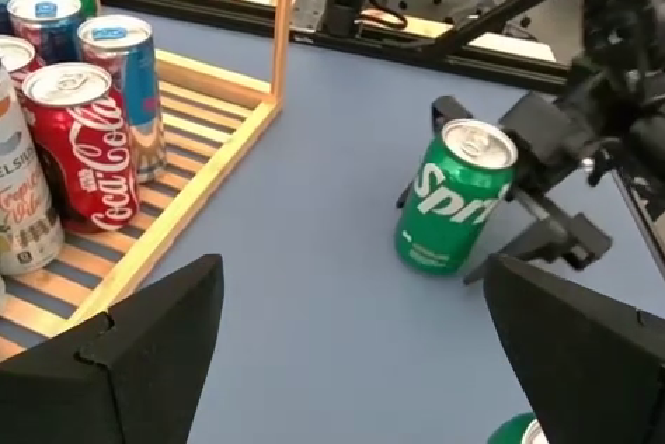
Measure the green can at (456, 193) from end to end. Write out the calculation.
Actual span: about 12.9 cm
Edges: (423, 270), (487, 124)
Apparent span = sqrt((487 - 423)^2 + (270 - 124)^2) = 159 px
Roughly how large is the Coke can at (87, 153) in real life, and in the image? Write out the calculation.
Actual span: about 12.7 cm
Edges: (60, 65), (110, 229)
Apparent span = sqrt((110 - 60)^2 + (229 - 65)^2) = 171 px
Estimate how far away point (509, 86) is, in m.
0.643
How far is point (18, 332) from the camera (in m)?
0.296
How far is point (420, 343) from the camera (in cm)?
34.1
